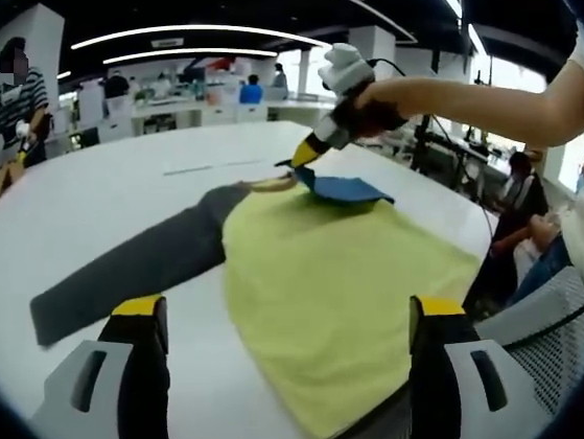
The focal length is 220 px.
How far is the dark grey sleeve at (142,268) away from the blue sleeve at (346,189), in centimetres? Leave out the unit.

39.8

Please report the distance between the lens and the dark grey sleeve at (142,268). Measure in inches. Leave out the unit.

9.1

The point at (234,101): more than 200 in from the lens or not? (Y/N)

N

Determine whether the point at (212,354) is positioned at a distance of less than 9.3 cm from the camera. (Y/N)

N

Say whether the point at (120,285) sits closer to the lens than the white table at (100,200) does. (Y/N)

Y

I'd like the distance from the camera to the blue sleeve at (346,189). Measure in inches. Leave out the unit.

17.9

